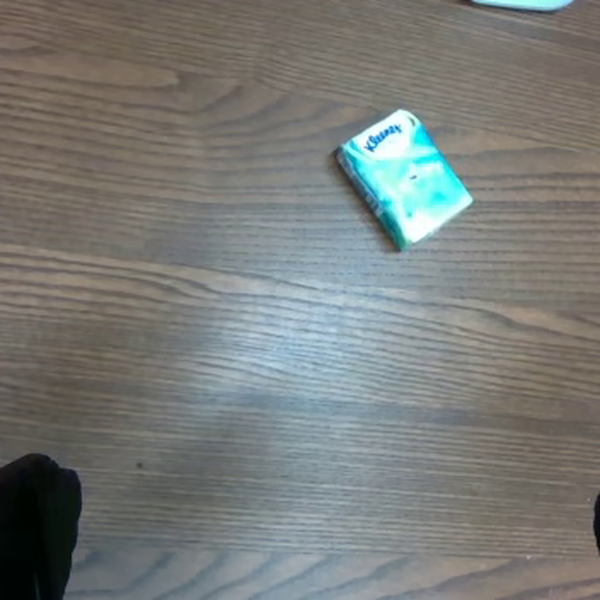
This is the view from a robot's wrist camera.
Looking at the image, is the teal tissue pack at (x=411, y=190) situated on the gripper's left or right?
right
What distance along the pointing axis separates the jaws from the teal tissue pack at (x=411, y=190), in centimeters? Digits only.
26.0
